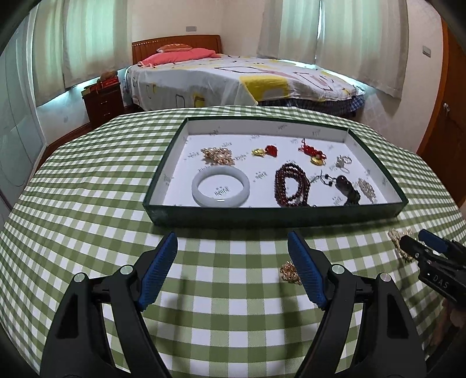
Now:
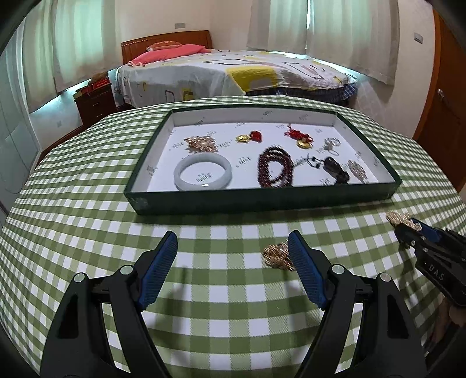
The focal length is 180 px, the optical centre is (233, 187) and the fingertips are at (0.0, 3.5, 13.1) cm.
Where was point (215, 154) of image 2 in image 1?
[232, 167]
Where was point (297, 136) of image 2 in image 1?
[311, 152]
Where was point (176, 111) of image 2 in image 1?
[192, 119]
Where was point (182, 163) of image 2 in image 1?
[200, 175]
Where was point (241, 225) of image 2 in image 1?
[258, 241]
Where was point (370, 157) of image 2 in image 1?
[378, 175]
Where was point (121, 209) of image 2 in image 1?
[136, 219]
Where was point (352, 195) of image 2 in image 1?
[362, 214]
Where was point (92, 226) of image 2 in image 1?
[104, 234]
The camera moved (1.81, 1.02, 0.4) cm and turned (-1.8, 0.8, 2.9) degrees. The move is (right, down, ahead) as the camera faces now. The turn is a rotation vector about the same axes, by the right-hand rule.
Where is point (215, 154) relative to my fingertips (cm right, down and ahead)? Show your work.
In image 1: (232, 167)
Lens distortion: too large to triangulate
Depth by eye ~ 23.1 cm
Right of the camera ~ -2.4 cm
Down from the camera ~ -4.4 cm
Offset = (right, down, depth) - fingertips = (-2.4, -4.4, 23.1) - (0.0, 3.5, 13.1) = (-2.4, -7.9, 10.0) cm
Between the fingers? no
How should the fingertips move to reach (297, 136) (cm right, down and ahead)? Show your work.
In image 1: (311, 152)
Lens distortion: too large to triangulate
Depth by eye ~ 27.3 cm
Right of the camera ~ 10.5 cm
Down from the camera ~ -8.4 cm
Offset = (right, down, depth) - fingertips = (10.5, -8.4, 27.3) - (0.0, 3.5, 13.1) = (10.5, -11.9, 14.2) cm
Between the fingers? no
